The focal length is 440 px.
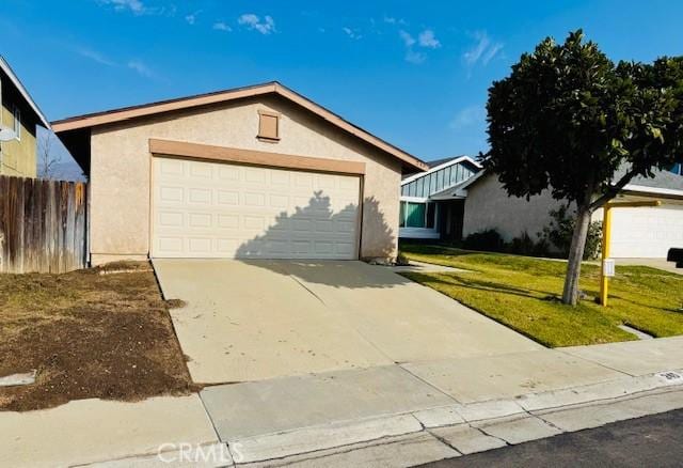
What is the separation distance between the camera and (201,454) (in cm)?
324

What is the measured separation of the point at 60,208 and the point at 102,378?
6.04 meters

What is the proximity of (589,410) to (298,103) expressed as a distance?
9071mm

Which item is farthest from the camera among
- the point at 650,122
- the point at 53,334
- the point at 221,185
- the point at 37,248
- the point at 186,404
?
the point at 221,185

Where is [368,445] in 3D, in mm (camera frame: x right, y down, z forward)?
(224, 1737, 3605)

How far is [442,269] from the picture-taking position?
12.1 meters

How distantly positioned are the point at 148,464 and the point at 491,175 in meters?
21.9

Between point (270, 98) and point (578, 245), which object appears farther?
point (270, 98)

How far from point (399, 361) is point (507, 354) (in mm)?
1685

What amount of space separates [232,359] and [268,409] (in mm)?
1309

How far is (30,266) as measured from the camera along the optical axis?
339 inches

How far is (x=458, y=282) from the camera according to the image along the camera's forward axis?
1021 cm

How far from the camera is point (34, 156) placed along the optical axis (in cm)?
1689

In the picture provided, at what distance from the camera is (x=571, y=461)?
3436 mm

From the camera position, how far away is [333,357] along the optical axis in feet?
18.1

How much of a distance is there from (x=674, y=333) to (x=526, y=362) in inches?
161

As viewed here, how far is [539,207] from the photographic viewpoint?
794 inches

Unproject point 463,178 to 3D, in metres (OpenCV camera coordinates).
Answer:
(9.00, -4.05, 32.22)

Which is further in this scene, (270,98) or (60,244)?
(270,98)

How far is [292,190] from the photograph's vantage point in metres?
11.2

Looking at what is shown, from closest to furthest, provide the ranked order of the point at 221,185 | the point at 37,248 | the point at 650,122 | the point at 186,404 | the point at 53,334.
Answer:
the point at 186,404
the point at 53,334
the point at 650,122
the point at 37,248
the point at 221,185

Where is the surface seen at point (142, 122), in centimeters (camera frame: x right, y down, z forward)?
(-445, -249, 977)

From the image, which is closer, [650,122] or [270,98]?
[650,122]
